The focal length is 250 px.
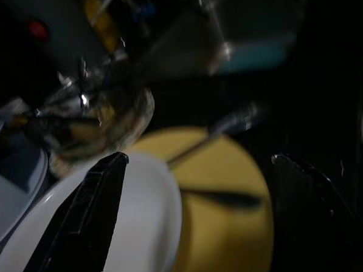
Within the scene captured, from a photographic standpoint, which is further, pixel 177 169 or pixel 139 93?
pixel 139 93

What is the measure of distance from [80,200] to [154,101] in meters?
0.30

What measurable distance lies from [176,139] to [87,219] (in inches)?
7.63

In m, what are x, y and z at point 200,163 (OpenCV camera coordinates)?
(0.017, 0.024, 0.223)

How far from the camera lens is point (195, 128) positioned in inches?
10.43

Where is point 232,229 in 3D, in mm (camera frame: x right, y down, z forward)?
(34, 63, 168)

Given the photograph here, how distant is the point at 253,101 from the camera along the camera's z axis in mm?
258

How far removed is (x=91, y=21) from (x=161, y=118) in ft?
1.08

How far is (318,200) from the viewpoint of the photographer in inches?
2.91

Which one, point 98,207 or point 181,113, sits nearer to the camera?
point 98,207

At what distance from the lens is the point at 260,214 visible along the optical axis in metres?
0.17

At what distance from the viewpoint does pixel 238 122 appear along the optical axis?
24.0 centimetres

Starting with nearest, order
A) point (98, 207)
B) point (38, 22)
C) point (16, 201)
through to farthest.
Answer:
1. point (98, 207)
2. point (16, 201)
3. point (38, 22)

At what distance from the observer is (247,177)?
0.19 metres

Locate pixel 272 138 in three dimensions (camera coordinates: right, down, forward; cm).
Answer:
(7.7, 0.2, 21.2)

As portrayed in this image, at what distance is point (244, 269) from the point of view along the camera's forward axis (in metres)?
0.15

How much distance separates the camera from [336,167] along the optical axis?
0.17 metres

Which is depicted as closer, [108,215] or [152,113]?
[108,215]

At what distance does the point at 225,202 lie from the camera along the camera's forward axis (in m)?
0.18

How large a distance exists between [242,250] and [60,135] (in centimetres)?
24.4

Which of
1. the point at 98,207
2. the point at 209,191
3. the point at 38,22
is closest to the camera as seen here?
the point at 98,207

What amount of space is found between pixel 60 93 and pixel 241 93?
10.69 inches

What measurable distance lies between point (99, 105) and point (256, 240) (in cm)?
23.9
